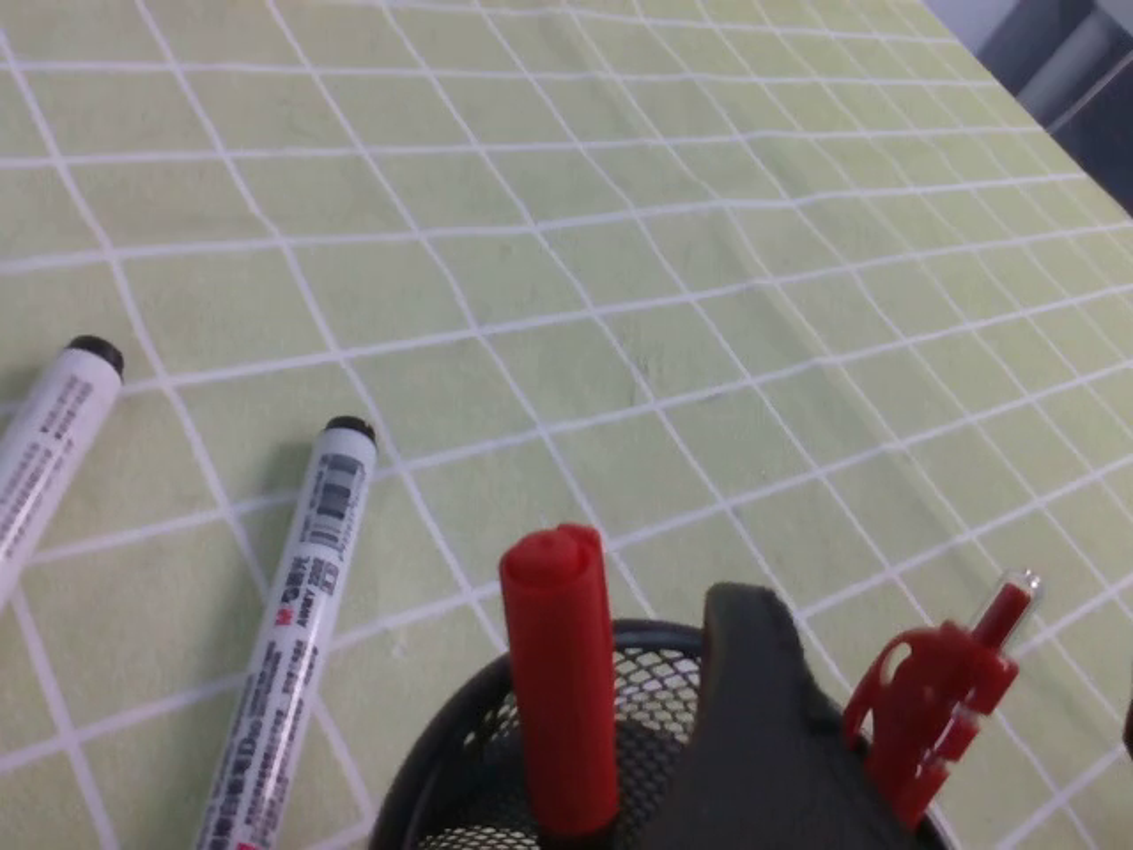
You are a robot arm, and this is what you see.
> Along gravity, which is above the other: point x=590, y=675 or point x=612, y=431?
point x=590, y=675
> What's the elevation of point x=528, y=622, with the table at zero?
about 11.7cm
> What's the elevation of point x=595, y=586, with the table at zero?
about 12.2cm
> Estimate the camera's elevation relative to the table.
about 21.8cm
